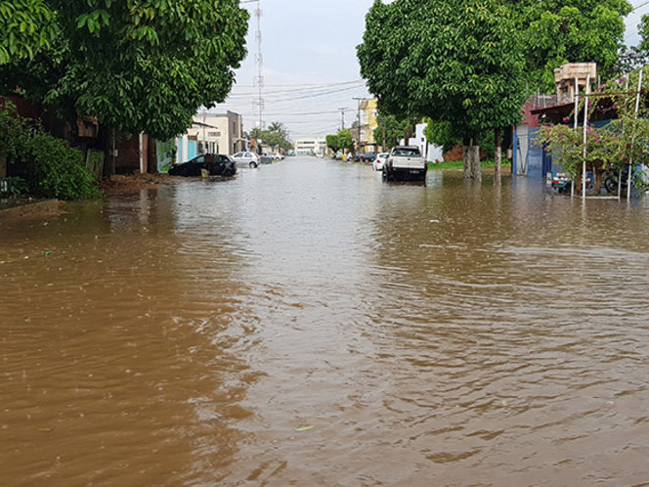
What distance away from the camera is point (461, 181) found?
39211 mm

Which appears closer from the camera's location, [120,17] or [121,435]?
[121,435]

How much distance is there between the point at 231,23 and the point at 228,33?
0.19m

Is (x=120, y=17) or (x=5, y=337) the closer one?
(x=5, y=337)

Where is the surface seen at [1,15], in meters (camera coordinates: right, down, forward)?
(-4.20, -2.97, 11.58)

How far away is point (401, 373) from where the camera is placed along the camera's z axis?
577cm

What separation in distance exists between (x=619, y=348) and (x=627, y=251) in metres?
6.18

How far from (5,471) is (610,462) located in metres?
2.82

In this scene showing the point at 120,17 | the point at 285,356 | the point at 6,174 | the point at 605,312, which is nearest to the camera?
the point at 285,356

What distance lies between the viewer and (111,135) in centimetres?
3338

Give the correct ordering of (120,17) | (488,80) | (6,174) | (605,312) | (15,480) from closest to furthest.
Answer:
1. (15,480)
2. (605,312)
3. (120,17)
4. (6,174)
5. (488,80)

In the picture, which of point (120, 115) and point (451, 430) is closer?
point (451, 430)

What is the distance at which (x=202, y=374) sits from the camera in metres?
5.75

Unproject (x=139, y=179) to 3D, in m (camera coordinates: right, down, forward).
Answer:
(-8.01, -2.77, 38.39)

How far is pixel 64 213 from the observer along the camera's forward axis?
751 inches

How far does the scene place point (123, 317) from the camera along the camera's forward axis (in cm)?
758

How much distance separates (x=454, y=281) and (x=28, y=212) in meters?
12.0

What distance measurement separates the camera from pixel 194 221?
17.4m

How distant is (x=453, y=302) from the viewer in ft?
27.2

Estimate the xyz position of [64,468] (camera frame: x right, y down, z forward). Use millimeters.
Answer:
(-1199, 1042, 4107)

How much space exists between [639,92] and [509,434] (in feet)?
66.7

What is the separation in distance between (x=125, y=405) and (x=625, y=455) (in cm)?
273

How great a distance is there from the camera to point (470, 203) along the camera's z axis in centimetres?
2265
